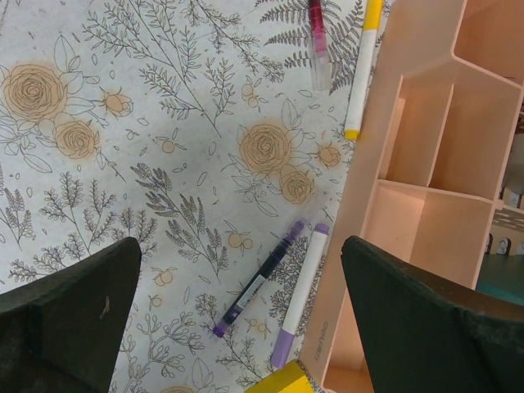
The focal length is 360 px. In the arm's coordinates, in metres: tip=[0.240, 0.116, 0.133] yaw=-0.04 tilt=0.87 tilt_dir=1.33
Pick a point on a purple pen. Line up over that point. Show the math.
Purple pen: pixel (317, 201)
Where the gripper would land: (202, 219)
Offset right in the picture ≈ 0.097 m
Offset up in the picture ≈ 0.014 m
Picture right, in the arm's axes = (cos(yaw), sin(yaw)) = (cos(-0.04), sin(-0.04)) = (0.999, -0.040)
Picture up, in the arm's axes = (-sin(yaw), cos(yaw)) = (0.040, 0.999)
Move = offset right × picture right + offset up × picture up = 0.097 × (0.999, -0.040) + 0.014 × (0.040, 0.999) = (0.097, 0.010) m
Target = tip + move = (0.240, 0.116) + (0.097, 0.010) = (0.337, 0.126) m
Distance to move = √(0.097² + 0.010²) = 0.098 m
Lined up already (within 0.02 m)? 0.098 ≥ 0.02, so no
